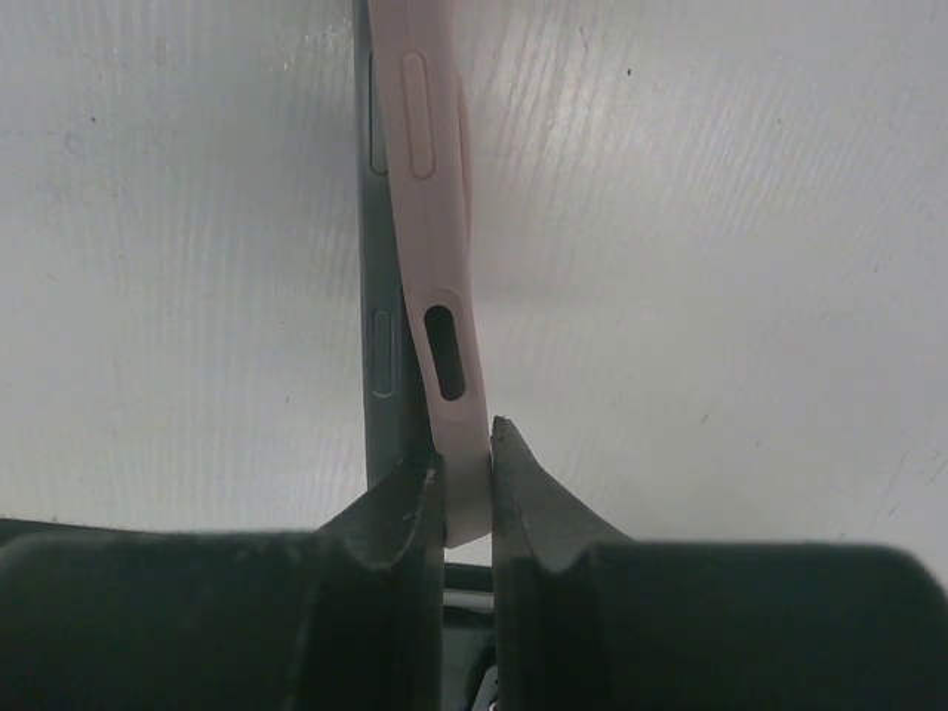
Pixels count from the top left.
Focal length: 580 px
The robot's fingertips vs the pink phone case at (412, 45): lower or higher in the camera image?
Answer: Lower.
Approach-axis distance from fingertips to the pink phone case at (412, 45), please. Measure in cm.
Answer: About 1.2 centimetres.
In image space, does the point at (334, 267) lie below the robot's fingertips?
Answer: No.
